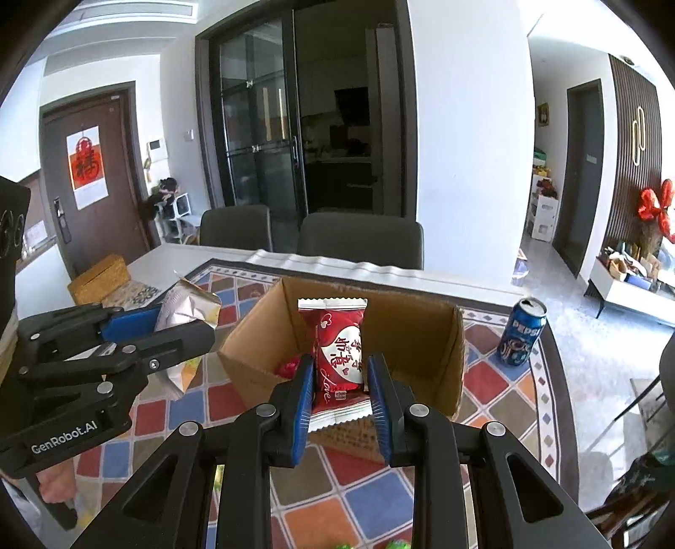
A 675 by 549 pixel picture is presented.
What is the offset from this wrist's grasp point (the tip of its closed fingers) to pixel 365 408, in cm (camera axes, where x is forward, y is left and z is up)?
(-1.9, -1.0, -1.7)

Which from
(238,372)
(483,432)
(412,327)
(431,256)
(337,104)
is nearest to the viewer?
(483,432)

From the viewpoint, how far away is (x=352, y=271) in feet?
2.174

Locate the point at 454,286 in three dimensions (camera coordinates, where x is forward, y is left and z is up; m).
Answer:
(0.582, -0.272, 0.011)

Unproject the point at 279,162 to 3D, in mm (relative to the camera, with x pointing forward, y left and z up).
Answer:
(1565, 413, 865)

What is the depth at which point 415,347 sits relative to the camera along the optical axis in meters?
0.325

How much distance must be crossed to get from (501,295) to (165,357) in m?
0.640

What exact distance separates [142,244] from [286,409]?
262.6cm

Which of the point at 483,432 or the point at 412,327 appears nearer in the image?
the point at 483,432

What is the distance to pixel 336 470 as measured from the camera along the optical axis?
0.855 ft

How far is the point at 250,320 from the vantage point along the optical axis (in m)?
0.288

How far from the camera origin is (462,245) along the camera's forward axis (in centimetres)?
128.3

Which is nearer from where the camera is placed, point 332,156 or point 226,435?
point 226,435

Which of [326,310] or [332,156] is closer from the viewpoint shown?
[326,310]

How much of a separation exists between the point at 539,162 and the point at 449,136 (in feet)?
9.629

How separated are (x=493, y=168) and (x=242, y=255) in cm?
118.3

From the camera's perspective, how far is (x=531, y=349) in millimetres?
332

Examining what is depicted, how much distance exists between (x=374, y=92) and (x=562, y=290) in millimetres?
2203

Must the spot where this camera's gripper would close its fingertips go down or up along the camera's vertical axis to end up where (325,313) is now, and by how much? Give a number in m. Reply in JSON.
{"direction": "up", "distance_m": 0.026}

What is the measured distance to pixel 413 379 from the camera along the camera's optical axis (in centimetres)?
35.3

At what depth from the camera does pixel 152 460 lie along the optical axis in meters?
0.046

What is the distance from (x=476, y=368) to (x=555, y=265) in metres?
2.734

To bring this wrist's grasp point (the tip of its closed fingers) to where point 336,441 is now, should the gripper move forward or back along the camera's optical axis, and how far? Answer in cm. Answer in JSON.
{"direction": "forward", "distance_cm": 12.9}

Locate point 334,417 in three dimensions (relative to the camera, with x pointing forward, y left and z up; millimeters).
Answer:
(103, 3, -54)

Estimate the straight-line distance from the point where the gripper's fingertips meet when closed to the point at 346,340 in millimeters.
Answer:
23

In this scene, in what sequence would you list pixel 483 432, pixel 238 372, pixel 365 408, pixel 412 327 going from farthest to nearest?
pixel 412 327, pixel 238 372, pixel 365 408, pixel 483 432

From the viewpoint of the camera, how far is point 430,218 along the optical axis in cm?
127.6
